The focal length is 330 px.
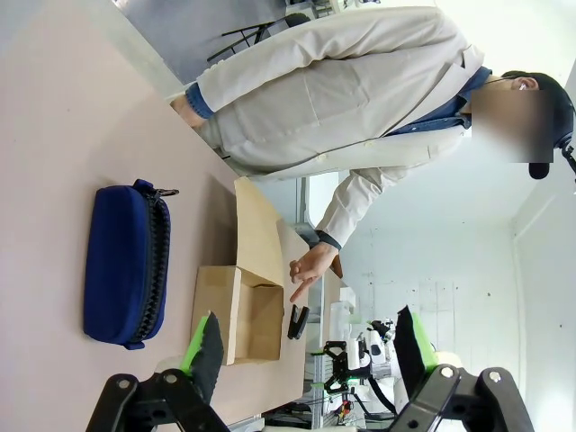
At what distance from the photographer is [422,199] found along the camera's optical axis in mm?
2818

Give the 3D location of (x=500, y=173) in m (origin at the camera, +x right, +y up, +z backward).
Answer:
(1.715, 0.384, -2.228)

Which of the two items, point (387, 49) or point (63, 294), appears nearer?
point (63, 294)

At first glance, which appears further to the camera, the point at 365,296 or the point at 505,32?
the point at 365,296

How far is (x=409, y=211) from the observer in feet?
10.046

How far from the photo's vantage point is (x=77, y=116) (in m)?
0.368

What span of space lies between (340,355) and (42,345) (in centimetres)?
70.6

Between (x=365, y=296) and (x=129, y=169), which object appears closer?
(x=129, y=169)

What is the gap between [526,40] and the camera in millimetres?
1514

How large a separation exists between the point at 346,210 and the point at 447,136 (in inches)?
13.06

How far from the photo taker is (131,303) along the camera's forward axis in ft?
1.151

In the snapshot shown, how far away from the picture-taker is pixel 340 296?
7.667 ft

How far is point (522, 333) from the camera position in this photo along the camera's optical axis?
100.67 inches

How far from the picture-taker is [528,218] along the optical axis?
2.469m

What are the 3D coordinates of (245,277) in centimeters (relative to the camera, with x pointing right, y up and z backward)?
(-9.6, -12.7, -71.8)

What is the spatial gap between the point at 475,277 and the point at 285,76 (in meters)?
3.117

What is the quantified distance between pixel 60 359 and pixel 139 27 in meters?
1.768
